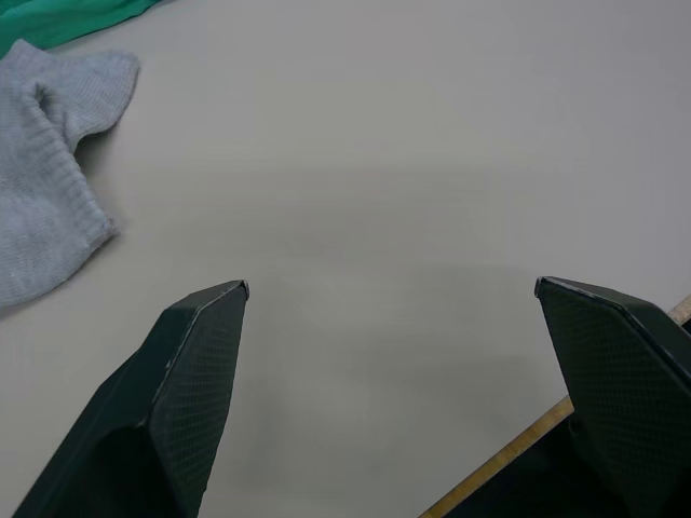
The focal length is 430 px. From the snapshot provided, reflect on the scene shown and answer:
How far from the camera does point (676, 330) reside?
0.065 m

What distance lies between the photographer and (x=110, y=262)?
15.5 centimetres

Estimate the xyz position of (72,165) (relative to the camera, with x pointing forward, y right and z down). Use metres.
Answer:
(0.162, -0.105, -0.036)

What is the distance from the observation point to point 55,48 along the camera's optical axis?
23.4cm

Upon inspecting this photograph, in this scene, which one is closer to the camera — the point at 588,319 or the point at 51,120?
the point at 588,319

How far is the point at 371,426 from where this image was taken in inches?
4.30

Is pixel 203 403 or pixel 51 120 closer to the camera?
pixel 203 403

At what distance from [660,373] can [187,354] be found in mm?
71

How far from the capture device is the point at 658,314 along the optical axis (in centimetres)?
6.9

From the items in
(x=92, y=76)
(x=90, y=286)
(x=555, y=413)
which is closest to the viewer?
(x=555, y=413)

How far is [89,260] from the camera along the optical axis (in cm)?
15.8

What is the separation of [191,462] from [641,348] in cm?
7.2

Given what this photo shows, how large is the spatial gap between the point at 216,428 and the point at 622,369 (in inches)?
2.77

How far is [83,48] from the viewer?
0.239 m

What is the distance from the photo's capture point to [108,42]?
0.240m

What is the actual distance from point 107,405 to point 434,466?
0.081 m

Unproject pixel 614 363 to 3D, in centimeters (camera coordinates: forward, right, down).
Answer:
(7.0, 4.5, 1.8)

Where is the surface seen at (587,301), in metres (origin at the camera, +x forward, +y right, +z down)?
(0.078, 0.045, 0.008)

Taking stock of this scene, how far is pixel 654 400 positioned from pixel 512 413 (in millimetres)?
50

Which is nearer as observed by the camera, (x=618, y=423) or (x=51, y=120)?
(x=618, y=423)

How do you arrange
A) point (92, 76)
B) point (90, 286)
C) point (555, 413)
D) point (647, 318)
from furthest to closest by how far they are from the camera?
1. point (92, 76)
2. point (90, 286)
3. point (555, 413)
4. point (647, 318)

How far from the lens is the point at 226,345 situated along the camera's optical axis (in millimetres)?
85

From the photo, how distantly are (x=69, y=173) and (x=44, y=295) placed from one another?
0.157ft
